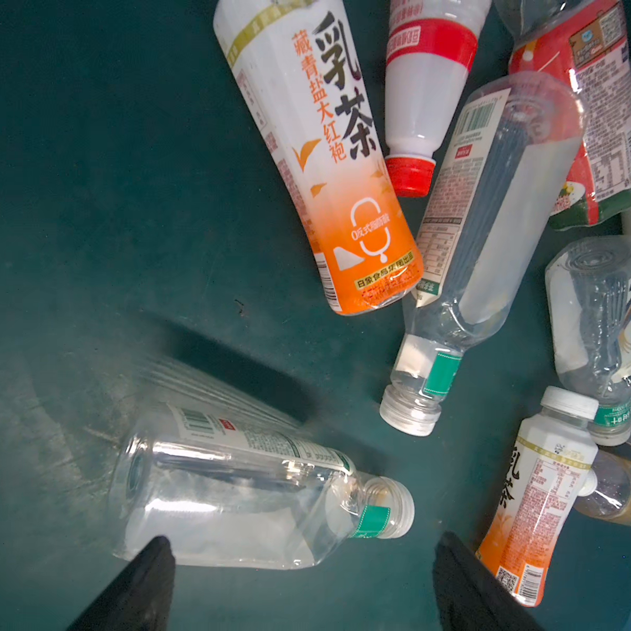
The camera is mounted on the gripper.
> If the photo were rotated 90 degrees clockwise, would the orange-and-white bottle at (286, 42) appear below or above the white red-capped bottle at (433, 27)?
above
> If the white red-capped bottle at (433, 27) and the orange-and-white bottle at (286, 42) traded places, would the orange-and-white bottle at (286, 42) then be on the left or right of the white red-capped bottle at (433, 27) in the photo?
right
